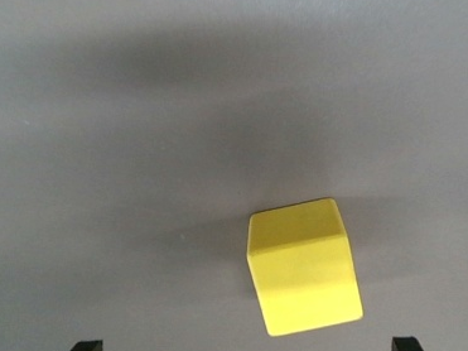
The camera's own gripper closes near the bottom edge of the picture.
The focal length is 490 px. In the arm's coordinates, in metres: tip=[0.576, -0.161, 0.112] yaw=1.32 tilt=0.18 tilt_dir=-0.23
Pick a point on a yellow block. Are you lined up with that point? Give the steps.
Yellow block: pixel (298, 249)
Where the gripper would land: (255, 247)
Error right in the picture ~ 0.020 m
Error up in the picture ~ 0.001 m
Picture right, in the arm's axes = (cos(yaw), sin(yaw)) = (cos(1.32), sin(1.32)) = (0.248, 0.969)
Picture up, in the arm's axes = (-sin(yaw), cos(yaw)) = (-0.969, 0.248)
Move = error right * picture right + error up * picture up = 0.020 * (0.248, 0.969) + 0.001 * (-0.969, 0.248) = (0.004, 0.020) m
New position = tip + move = (0.576, -0.161) + (0.004, 0.020) = (0.580, -0.141) m
Length of the move = sqrt(0.004**2 + 0.020**2) = 0.02040 m
Lined up (within 0.02 m)? 0.02040 >= 0.02, so no
